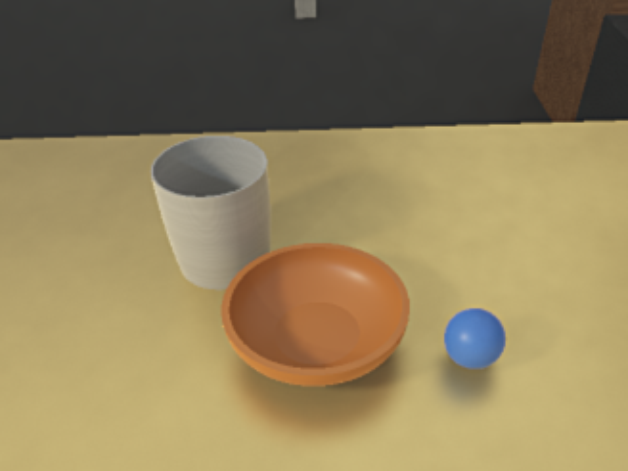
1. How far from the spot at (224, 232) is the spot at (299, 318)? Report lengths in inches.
2.3
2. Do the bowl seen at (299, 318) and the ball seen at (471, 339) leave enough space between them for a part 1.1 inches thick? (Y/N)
N
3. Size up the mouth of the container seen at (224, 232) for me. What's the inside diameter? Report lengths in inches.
2.2
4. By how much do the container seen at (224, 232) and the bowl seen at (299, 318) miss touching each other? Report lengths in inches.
0.3
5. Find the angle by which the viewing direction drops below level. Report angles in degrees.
38
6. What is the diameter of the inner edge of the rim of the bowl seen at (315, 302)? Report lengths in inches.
3.3
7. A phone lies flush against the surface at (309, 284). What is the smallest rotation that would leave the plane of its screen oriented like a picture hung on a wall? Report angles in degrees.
61
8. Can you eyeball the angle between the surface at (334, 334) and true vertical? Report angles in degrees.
90
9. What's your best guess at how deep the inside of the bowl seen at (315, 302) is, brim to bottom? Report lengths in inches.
0.8
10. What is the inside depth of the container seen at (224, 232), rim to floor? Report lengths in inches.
2.3
